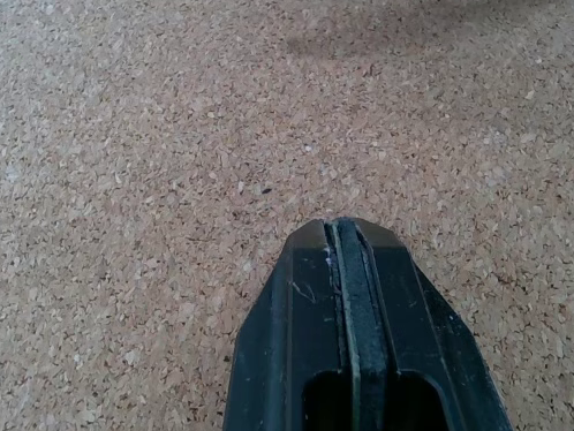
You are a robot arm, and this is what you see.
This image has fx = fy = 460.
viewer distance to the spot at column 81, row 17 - 15 cm.
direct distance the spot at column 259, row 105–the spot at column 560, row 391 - 10 cm.
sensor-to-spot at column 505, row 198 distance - 11 cm.
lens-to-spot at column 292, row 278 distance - 7 cm.
